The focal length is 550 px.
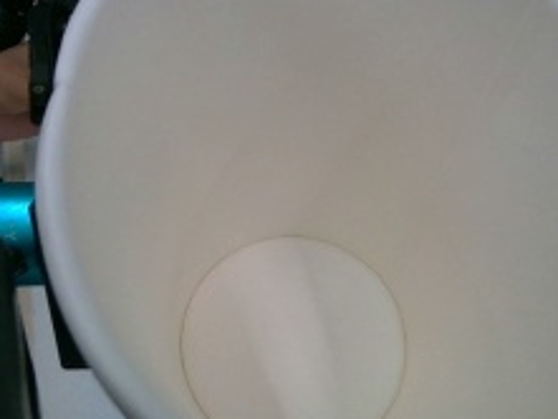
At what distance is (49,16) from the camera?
0.299 m

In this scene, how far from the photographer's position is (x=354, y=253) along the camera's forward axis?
13.0cm

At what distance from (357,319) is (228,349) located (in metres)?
0.028

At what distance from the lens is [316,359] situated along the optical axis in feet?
0.382

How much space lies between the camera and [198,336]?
11.9 cm

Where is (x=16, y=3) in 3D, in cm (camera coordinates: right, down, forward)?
(-15.7, -12.3, 31.7)

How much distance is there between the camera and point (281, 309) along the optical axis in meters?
0.122

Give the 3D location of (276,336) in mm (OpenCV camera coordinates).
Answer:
(-1, 27, 118)

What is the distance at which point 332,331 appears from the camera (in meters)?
0.119

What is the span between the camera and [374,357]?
0.116 m

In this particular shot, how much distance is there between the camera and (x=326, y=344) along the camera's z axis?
0.387ft

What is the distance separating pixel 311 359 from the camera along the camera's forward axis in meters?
0.116

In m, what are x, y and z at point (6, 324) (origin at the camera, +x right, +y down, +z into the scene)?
(-0.029, 0.012, 0.058)

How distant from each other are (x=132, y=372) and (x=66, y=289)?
0.011m
